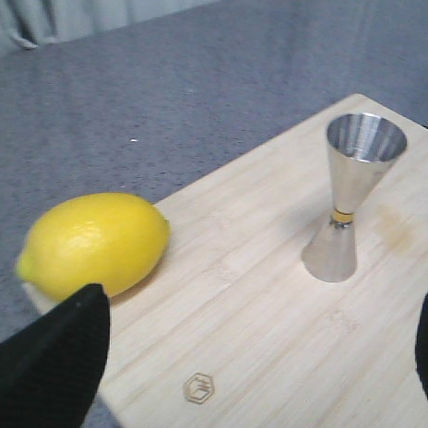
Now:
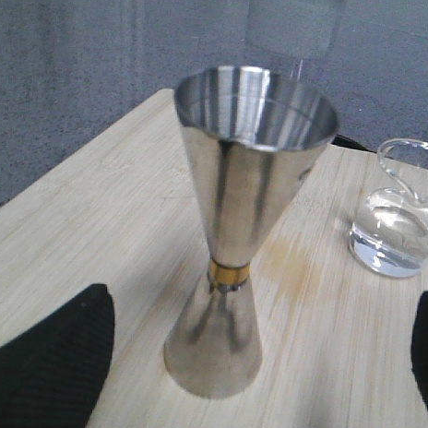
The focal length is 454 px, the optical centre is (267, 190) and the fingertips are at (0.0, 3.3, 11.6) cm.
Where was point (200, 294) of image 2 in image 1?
[325, 225]
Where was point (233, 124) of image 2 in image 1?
[355, 142]
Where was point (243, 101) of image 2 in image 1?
[362, 130]
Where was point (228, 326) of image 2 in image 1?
[336, 244]
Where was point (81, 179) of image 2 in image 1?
[286, 148]
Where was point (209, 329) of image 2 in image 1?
[325, 243]
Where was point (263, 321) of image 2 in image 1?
[363, 254]
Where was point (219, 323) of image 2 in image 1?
[331, 241]
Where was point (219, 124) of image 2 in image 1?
[347, 142]
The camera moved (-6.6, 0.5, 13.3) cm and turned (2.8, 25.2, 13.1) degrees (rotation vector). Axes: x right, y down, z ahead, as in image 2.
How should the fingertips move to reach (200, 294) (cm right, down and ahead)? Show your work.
Match in image 1: (325, 225)
Lens distortion: small
With the camera's turn undone = (325, 225) rotated by (-2.8, -25.2, -13.1) degrees = (131, 258)
Parallax in x = 131 - 200 = -69 px
Pixels from centre = 131 - 267 = -136 px
Depth = (focal length * move right - pixels from centre * move ahead) / parallax = (454 * (-6.6) - (-136) * 13.3) / (-69) = (-2996.4 - (-1808.8)) / (-69) = -1187.6 / (-69) = 17.2 cm
Right of the camera = (x - centre x) * depth / focal length = (200 - 267) * 17.2 / 454 = -2.5 cm
Down from the camera = (y - centre y) * depth / focal length = (294 - 190) * 17.2 / 454 = 3.9 cm
From the fingertips = (right, down, depth) - fingertips = (-2.5, 3.9, 17.2) - (0.0, 3.3, 11.6) = (-2.5, 0.6, 5.6) cm
Between the fingers? no
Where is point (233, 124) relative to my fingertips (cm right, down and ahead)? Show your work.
Match in image 1: (355, 142)
Lens distortion: small
With the camera's turn undone = (355, 142) rotated by (-2.8, -25.2, -13.1) degrees = (143, 168)
Parallax in x = 143 - 233 = -90 px
Pixels from centre = 143 - 267 = -124 px
Depth = (focal length * move right - pixels from centre * move ahead) / parallax = (454 * (-6.6) - (-124) * 13.3) / (-90) = (-2996.4 - (-1649.2)) / (-90) = -1347.2 / (-90) = 15.0 cm
Right of the camera = (x - centre x) * depth / focal length = (233 - 267) * 15.0 / 454 = -1.1 cm
Down from the camera = (y - centre y) * depth / focal length = (124 - 190) * 15.0 / 454 = -2.2 cm
From the fingertips = (right, down, depth) - fingertips = (-1.1, -2.2, 15.0) - (0.0, 3.3, 11.6) = (-1.1, -5.5, 3.4) cm
Between the fingers? no
